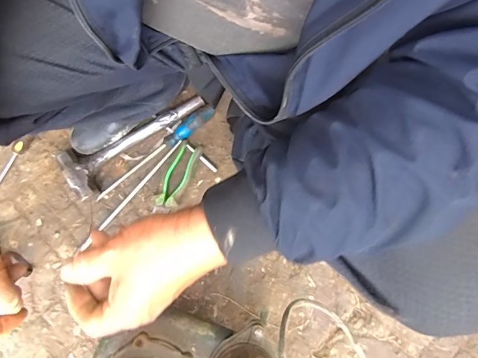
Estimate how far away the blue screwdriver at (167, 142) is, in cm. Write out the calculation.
Edges: (99, 200), (207, 105)
Physical size across the view ≈ 27.8 cm
Size in the image = √((207 - 99)² + (200 - 105)²) = 144 px
Focal length ≈ 380 px
Distance from the camera = focal length × physical size / size in the image = 380 × 27.8 / 144 = 73.4 cm
